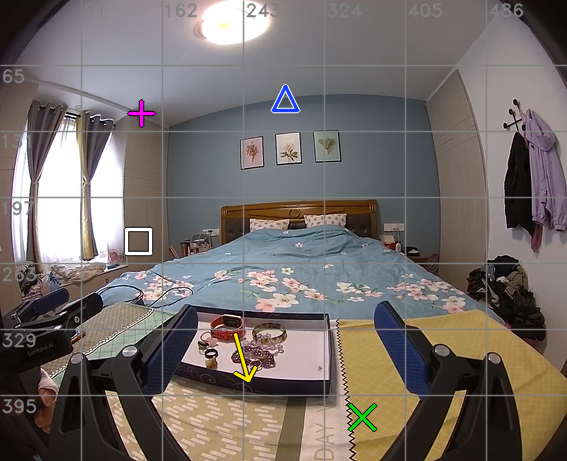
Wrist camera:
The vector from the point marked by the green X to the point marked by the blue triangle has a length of 3.0 m.
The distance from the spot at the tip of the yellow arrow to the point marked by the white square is 2.7 m.
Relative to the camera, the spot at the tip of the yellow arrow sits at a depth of 0.2 m.
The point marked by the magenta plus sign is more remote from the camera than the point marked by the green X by 1.8 m.
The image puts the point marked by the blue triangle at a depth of 2.3 m.
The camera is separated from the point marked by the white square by 2.3 m.
